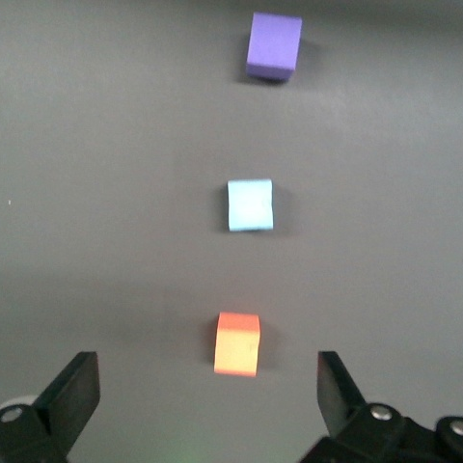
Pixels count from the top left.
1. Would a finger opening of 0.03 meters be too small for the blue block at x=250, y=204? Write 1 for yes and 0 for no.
1
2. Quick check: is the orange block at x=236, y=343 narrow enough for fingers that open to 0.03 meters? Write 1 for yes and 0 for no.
0
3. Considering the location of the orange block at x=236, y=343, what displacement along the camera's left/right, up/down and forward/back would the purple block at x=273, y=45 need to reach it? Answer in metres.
0.044 meters left / 0.388 meters down / 0.061 meters forward
